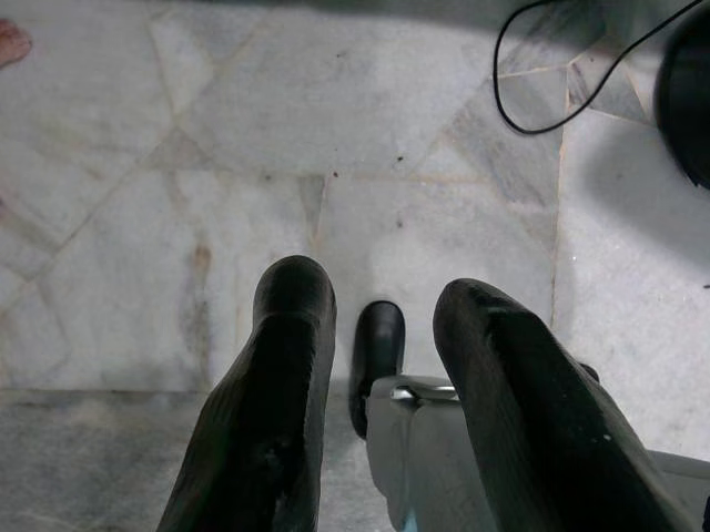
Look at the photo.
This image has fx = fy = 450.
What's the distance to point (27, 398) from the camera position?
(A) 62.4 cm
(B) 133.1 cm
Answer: (A) 62.4 cm
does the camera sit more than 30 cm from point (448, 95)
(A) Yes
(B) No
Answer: (A) Yes
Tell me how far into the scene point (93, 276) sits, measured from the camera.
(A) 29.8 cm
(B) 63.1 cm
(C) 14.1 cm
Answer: (B) 63.1 cm
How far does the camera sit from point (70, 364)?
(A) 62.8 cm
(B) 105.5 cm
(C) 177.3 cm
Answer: (A) 62.8 cm
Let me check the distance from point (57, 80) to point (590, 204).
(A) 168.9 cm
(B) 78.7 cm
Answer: (B) 78.7 cm
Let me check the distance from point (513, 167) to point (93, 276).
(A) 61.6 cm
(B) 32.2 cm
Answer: (A) 61.6 cm
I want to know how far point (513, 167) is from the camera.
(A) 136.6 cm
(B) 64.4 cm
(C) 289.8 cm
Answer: (B) 64.4 cm
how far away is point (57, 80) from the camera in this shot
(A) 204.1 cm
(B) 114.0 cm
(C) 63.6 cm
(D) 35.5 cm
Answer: (C) 63.6 cm
